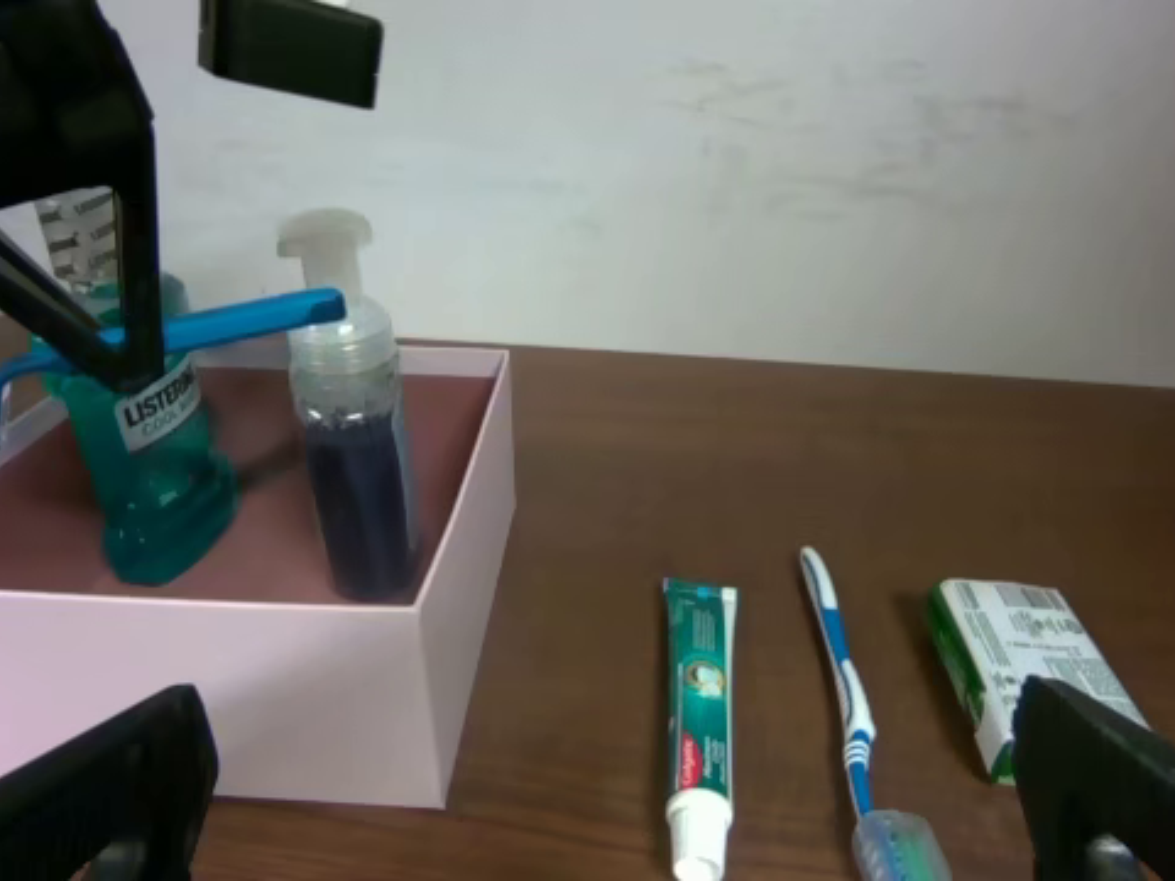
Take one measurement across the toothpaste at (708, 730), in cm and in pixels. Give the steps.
Physical size ≈ 2.2 cm
Edges: (669, 730), (730, 730)
Size in pixels = 730 − 669 = 61 px
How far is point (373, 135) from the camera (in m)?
0.58
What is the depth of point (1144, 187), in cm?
53.0
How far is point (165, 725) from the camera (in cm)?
8.6
